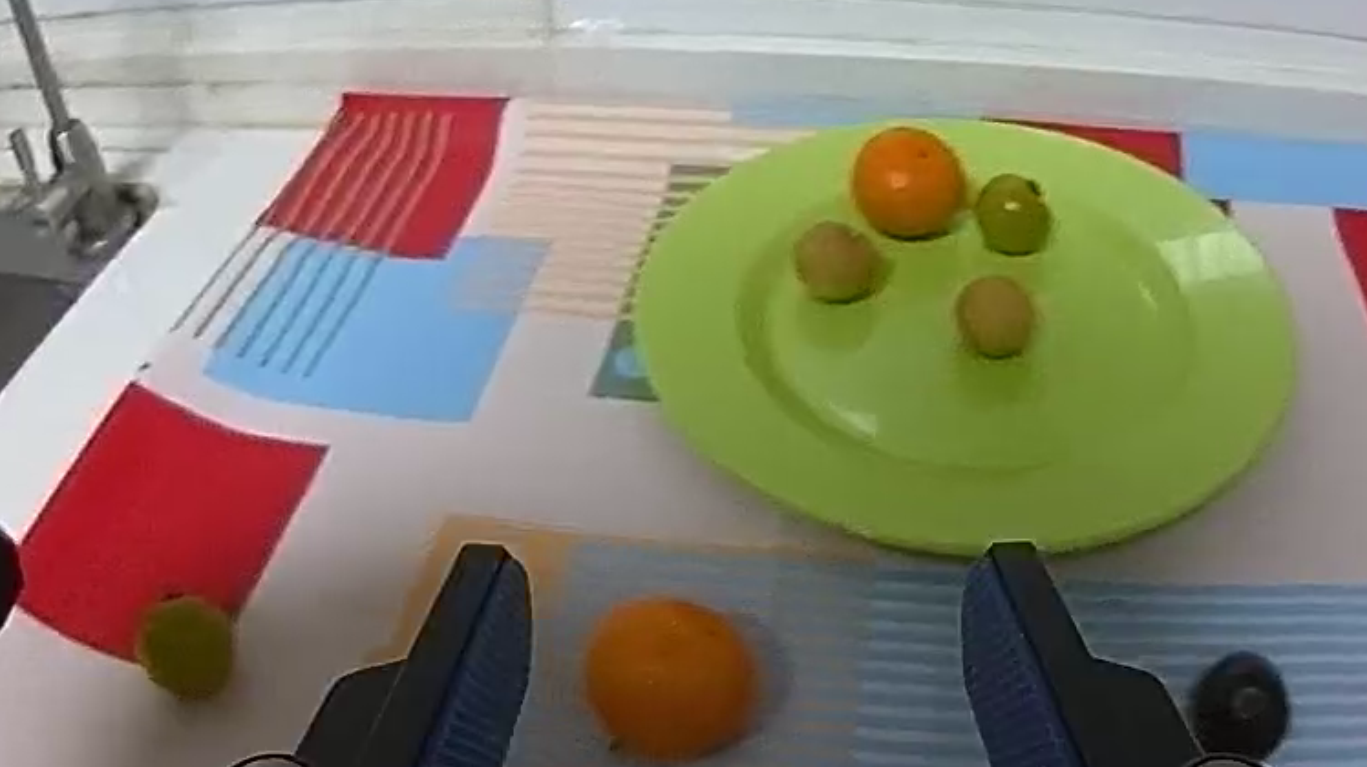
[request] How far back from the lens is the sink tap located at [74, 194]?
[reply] About 17.7 in
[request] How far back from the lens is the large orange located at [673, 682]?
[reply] About 9.4 in
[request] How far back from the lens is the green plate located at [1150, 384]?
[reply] About 13.4 in
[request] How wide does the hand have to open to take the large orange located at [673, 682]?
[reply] About 1.6 in
